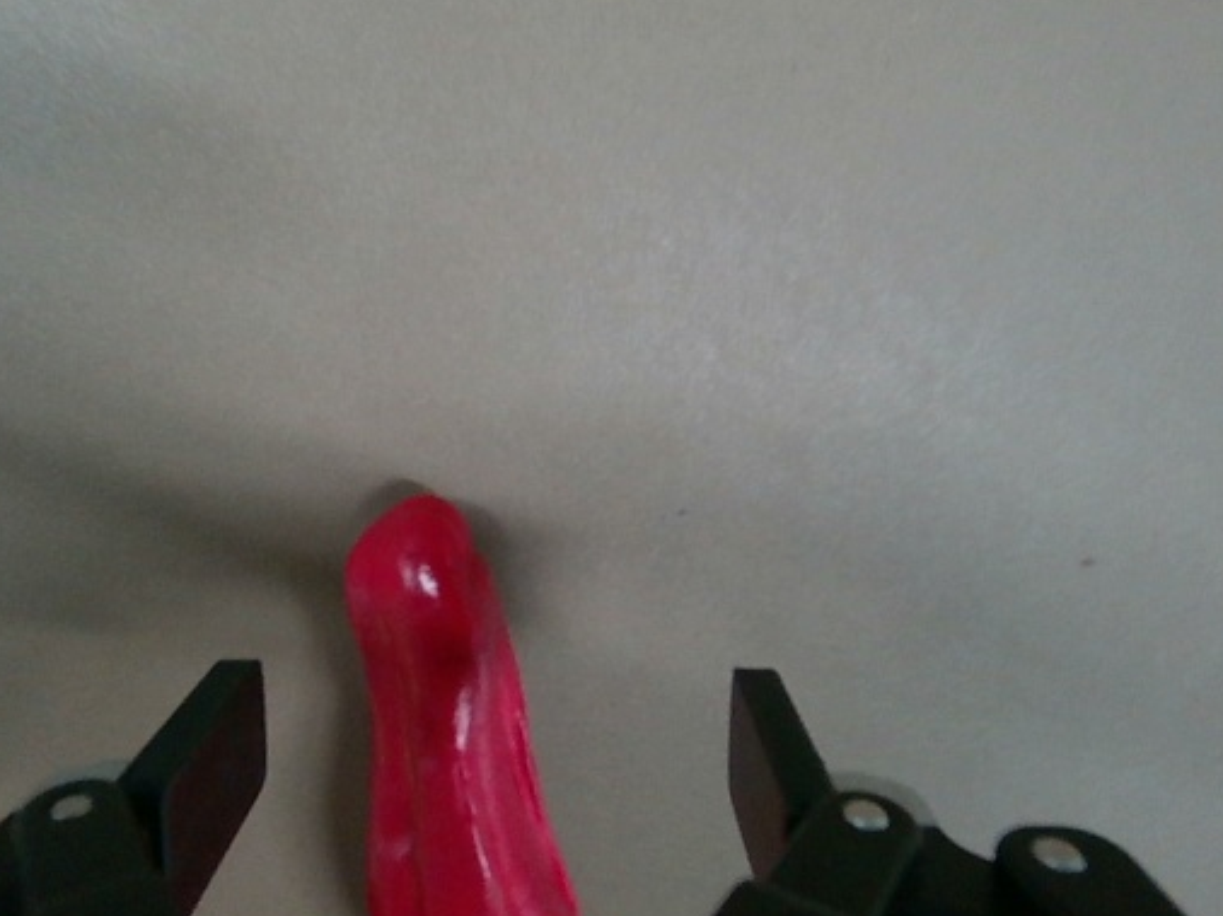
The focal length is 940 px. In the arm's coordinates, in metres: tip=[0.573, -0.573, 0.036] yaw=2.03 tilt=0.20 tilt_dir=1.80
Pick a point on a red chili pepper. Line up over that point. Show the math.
Red chili pepper: at (441, 760)
Spot straight below the gripper: (488, 699)
Error right in the image ≈ -0.009 m
Error up in the image ≈ -0.010 m
Image right, in the arm's axes = (cos(yaw), sin(yaw)) = (cos(2.03), sin(2.03)) = (-0.443, 0.896)
Image up, in the arm's axes = (-sin(yaw), cos(yaw)) = (-0.896, -0.443)
Move = error right × image right + error up × image up = -0.009 × (-0.443, 0.896) + (-0.010) × (-0.896, -0.443) = (0.013, -0.004) m
Goal = tip + move = (0.573, -0.573) + (0.013, -0.004) = (0.586, -0.577) m
Length of the move = √(0.013² + (-0.004)²) = 0.014 m
Lined up already (within 0.02 m)? 0.014 < 0.02, so yes
